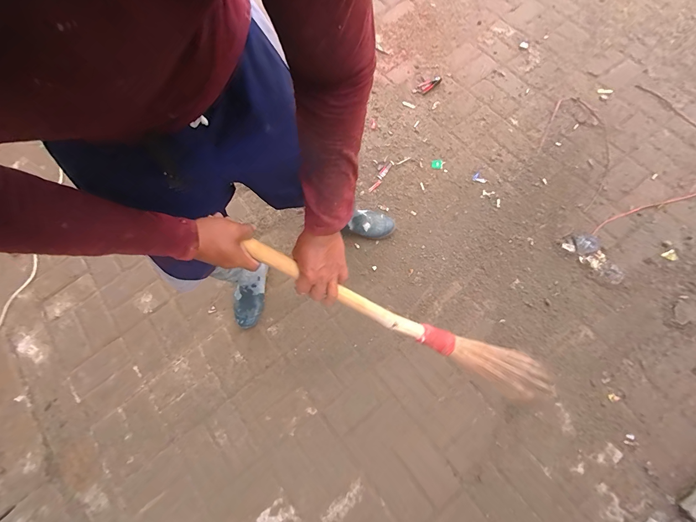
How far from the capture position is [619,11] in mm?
1480

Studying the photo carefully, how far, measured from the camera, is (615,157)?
4.060 feet

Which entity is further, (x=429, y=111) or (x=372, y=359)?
(x=429, y=111)

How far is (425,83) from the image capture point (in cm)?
140.3

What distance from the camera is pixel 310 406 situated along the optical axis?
100.4cm

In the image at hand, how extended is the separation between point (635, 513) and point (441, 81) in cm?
165.6

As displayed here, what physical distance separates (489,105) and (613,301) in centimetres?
91.1

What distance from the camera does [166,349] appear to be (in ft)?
3.620

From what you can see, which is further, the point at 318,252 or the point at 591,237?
the point at 591,237

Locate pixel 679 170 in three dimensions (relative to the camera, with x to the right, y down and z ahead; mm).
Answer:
(1292, -355, 1211)

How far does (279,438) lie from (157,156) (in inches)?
34.81

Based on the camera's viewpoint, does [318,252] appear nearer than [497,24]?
Yes

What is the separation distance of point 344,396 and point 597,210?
1.156 m

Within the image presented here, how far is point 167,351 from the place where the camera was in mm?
1102

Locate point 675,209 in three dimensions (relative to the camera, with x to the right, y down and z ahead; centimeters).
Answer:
(122.5, -19.1, 116.0)

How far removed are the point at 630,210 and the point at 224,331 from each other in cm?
156.6

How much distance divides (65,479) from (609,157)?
2.260 metres

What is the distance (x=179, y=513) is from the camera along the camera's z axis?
95.0cm

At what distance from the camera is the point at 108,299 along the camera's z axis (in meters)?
1.174

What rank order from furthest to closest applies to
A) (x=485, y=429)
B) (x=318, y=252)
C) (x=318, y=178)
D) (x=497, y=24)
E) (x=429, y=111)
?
(x=497, y=24) > (x=429, y=111) > (x=485, y=429) > (x=318, y=252) > (x=318, y=178)

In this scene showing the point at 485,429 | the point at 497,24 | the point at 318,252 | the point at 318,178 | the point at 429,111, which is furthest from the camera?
the point at 497,24

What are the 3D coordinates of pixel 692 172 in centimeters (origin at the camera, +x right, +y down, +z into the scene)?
(133.8, -34.5, 120.5)

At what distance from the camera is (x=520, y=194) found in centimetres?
119.2
